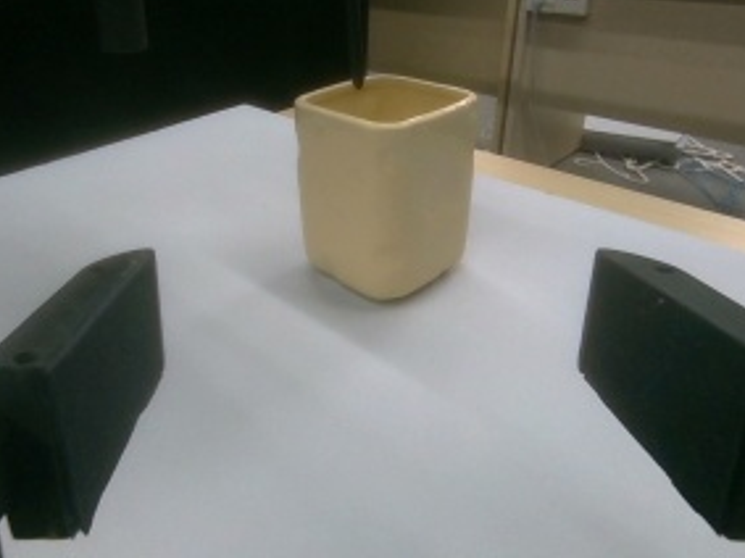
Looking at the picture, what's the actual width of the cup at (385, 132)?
0.097 meters.
